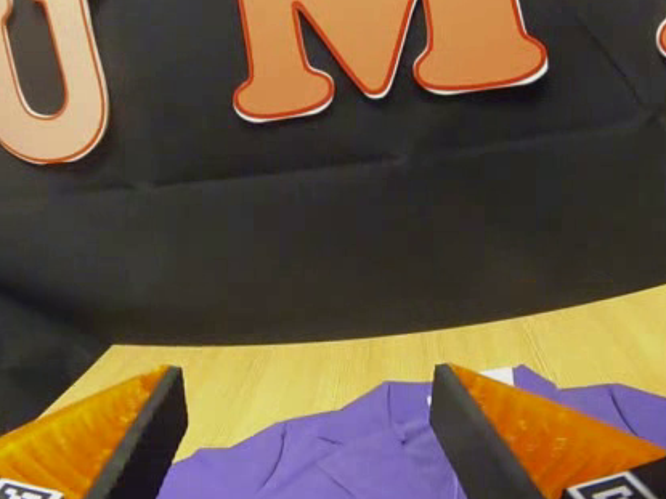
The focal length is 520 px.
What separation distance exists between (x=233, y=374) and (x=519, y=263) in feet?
1.476

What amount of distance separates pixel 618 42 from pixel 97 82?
2.242 feet

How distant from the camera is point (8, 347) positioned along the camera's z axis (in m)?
0.873

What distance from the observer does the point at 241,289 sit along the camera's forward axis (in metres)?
0.761

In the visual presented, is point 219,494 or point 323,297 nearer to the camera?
point 219,494

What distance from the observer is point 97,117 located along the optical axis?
635 mm

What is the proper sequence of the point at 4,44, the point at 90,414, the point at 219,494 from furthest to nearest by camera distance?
1. the point at 4,44
2. the point at 219,494
3. the point at 90,414

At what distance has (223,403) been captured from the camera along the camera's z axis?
678mm

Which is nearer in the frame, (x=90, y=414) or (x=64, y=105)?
(x=90, y=414)

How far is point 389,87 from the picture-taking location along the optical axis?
0.564m

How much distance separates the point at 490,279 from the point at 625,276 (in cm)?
20.6

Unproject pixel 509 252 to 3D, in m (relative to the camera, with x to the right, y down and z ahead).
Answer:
(0.239, 0.012, 0.673)

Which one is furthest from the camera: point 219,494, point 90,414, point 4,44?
point 4,44

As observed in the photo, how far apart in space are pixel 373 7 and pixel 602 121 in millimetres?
323

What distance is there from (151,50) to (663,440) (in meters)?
0.771

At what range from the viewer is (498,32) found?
0.512m

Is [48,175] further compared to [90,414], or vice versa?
[48,175]

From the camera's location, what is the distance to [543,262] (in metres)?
0.669

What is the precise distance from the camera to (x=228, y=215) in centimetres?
69.2

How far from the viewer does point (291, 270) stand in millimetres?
731

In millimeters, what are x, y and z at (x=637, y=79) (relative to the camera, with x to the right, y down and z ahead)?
(383, -216, 521)

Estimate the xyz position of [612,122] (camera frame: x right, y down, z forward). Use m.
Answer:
(0.350, -0.161, 0.553)

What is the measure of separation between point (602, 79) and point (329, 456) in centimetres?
58.6
